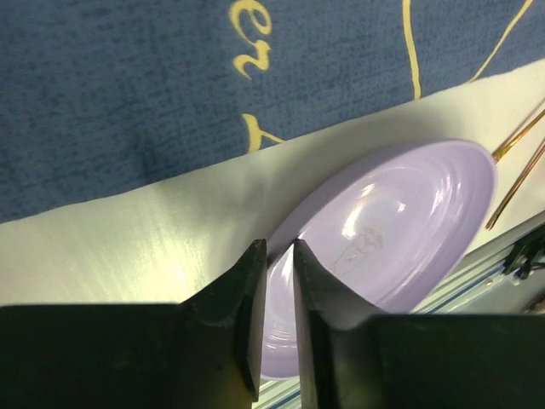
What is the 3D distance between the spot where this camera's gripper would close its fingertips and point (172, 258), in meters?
0.05

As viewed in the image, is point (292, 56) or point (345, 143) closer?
point (292, 56)

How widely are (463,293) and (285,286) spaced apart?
0.38 m

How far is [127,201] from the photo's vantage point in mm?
123

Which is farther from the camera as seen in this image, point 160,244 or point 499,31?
point 499,31

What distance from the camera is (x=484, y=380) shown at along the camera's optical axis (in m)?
0.03

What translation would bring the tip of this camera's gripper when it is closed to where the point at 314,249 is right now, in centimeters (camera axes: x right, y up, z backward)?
(2.0, -0.5, -3.5)

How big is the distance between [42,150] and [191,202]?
55 millimetres

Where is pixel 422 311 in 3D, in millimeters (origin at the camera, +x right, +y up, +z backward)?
(177, -129, -401)

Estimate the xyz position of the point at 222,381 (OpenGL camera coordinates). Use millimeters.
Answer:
(-9, -30, -56)

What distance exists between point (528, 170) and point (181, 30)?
338 mm

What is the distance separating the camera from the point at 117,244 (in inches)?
5.21

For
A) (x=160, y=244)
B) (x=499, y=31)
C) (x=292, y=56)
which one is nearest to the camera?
(x=292, y=56)

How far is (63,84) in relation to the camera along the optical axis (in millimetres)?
91

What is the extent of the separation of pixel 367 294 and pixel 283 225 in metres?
0.12

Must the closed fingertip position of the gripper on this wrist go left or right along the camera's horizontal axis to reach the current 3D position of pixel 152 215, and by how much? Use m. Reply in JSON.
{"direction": "left", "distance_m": 0.050}

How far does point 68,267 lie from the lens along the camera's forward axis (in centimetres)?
12.7

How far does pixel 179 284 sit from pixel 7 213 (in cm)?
8.0

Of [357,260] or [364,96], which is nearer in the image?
[364,96]

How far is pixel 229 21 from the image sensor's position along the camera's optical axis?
103mm

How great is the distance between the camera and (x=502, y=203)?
327 mm

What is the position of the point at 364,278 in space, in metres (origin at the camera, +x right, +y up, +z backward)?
(0.061, -0.051, -0.232)

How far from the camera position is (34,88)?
89mm

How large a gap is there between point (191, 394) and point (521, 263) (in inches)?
22.32

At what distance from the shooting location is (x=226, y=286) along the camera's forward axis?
0.09 metres

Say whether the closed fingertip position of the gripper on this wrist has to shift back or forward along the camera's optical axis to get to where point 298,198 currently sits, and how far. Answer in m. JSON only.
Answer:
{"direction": "forward", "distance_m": 0.019}

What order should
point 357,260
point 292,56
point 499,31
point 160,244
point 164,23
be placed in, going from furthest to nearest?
point 357,260 → point 499,31 → point 160,244 → point 292,56 → point 164,23
